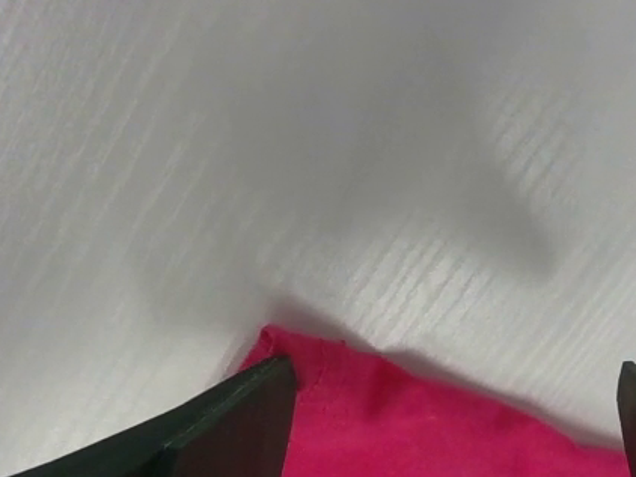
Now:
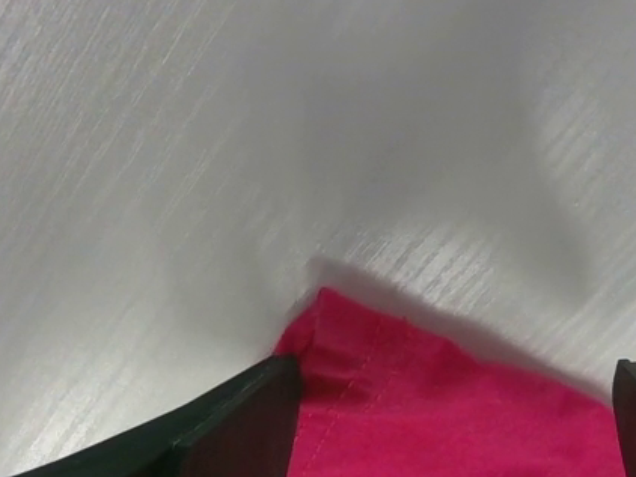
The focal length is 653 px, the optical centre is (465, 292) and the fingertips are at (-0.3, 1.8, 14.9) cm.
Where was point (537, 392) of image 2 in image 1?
[473, 408]
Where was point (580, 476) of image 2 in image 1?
out of view
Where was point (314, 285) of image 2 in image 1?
[257, 322]
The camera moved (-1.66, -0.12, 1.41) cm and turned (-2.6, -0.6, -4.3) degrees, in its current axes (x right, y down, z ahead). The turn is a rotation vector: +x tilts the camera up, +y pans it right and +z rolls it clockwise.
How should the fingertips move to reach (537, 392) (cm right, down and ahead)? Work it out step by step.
Match in image 1: (473, 408)
Lens distortion: small
Without the rotation = (473, 408) rotated by (2.6, 0.6, 4.3) degrees = (472, 378)
Parallax in x = 472 − 537 = -65 px
Pixels from centre = 472 − 465 = 7 px
Depth = (focal length × move right − pixels from centre × move ahead) / parallax = (653 × (-1.66) − 7 × 1.41) / (-65) = (-1083.98 − 9.87) / (-65) = -1093.85 / (-65) = 16.8 cm
Right of the camera = (x − centre x) × depth / focal length = (537 − 465) × 16.8 / 653 = 1.9 cm
Down from the camera = (y − centre y) × depth / focal length = (392 − 292) × 16.8 / 653 = 2.6 cm
Offset = (right, down, depth) − fingertips = (1.9, 2.6, 16.8) − (-0.3, 1.8, 14.9) = (2.2, 0.8, 1.9) cm
Between the fingers? no
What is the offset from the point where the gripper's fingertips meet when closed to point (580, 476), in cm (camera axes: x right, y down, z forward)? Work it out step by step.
Match in image 1: out of view, so can't triangulate
Depth ≈ 18.8 cm
Right of the camera = (x − centre x) × depth / focal length = (580 − 465) × 18.8 / 653 = 3.3 cm
Down from the camera = (y − centre y) × depth / focal length = (476 − 292) × 18.8 / 653 = 5.3 cm
Offset = (right, down, depth) − fingertips = (3.3, 5.3, 18.8) − (-0.3, 1.8, 14.9) = (3.6, 3.5, 3.9) cm
Between the fingers? no
